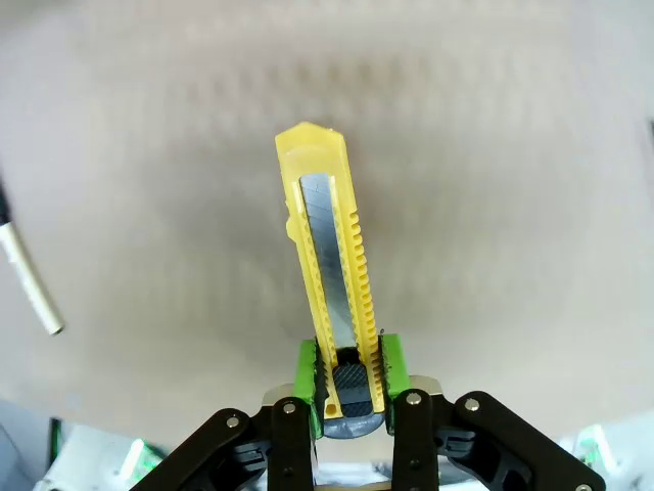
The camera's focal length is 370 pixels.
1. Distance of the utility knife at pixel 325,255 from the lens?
Around 0.124 metres
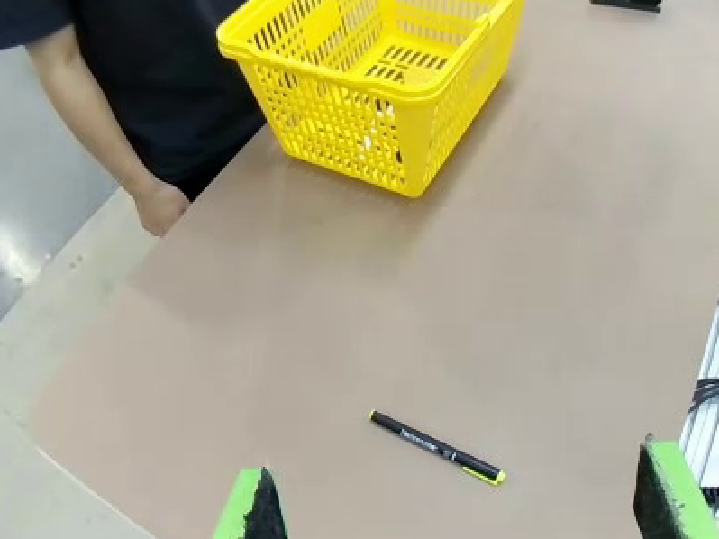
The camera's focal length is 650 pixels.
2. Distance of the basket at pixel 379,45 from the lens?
Around 0.901 metres
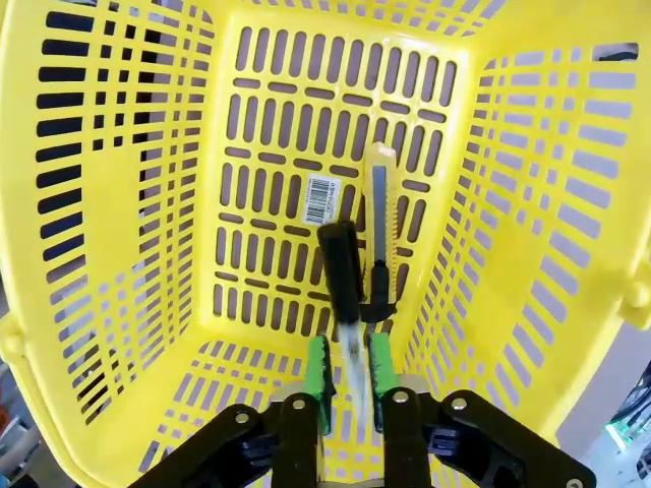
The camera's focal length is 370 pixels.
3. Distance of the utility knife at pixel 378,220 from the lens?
Around 0.269 metres
